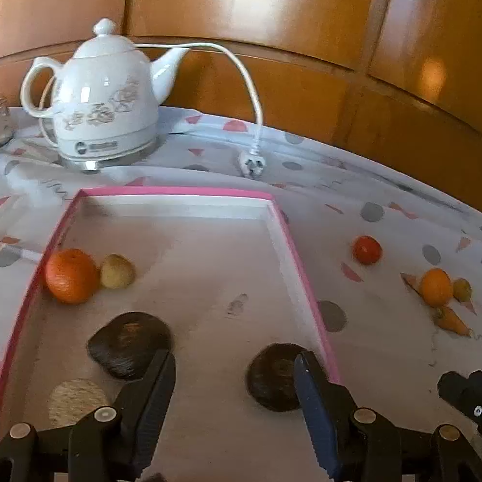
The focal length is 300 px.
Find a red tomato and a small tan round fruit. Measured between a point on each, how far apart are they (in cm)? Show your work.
Red tomato: at (366, 249), depth ≈ 26.7 cm
Small tan round fruit: at (118, 274), depth ≈ 19.3 cm
Gap across the image ≈ 20.8 cm
Depth gap = 26.7 − 19.3 = 7.4 cm
Distance = √(gap across the image² + depth gap²) = √(20.8² + 7.4²) = 22.1 cm
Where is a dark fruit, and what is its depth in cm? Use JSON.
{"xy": [126, 343], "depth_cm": 14.9}
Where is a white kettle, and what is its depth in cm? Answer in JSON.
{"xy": [108, 91], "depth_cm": 26.8}
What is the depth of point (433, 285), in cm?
24.6
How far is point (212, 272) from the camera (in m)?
0.231
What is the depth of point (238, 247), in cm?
25.4
